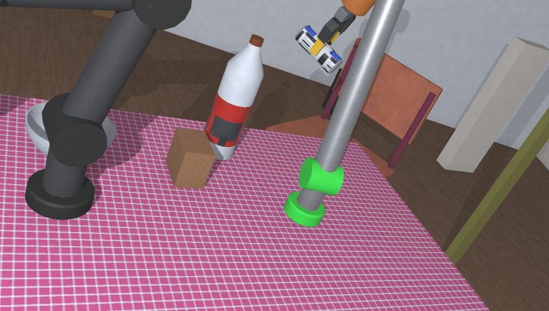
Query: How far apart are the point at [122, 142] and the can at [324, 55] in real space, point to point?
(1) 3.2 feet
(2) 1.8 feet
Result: 2
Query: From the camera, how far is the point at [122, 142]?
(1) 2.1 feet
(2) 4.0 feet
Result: 2
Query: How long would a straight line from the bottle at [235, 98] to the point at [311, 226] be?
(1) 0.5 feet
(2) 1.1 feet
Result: 2
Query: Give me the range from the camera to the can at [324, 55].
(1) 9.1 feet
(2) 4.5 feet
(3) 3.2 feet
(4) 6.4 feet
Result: 2
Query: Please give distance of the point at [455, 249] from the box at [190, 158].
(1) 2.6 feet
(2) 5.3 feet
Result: 2
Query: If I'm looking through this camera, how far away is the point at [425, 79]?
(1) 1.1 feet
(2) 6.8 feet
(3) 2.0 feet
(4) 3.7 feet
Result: 2
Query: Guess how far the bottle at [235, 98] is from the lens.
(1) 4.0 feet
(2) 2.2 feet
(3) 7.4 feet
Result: 1
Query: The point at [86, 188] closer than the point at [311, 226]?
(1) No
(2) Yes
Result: 2
